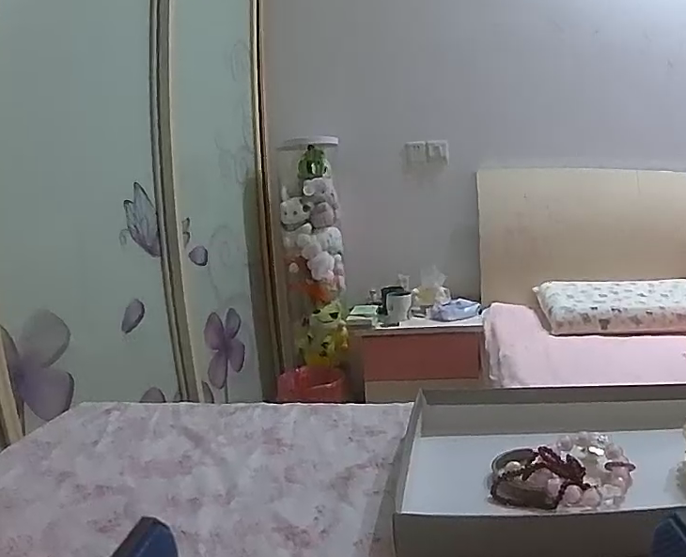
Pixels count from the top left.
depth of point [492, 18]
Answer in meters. 2.240 m
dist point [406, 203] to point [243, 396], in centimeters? 102.2 cm
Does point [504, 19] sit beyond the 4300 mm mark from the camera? no
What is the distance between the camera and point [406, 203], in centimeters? 239.5 cm
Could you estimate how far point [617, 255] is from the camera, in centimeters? 217.0 cm
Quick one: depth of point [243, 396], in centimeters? 213.0 cm
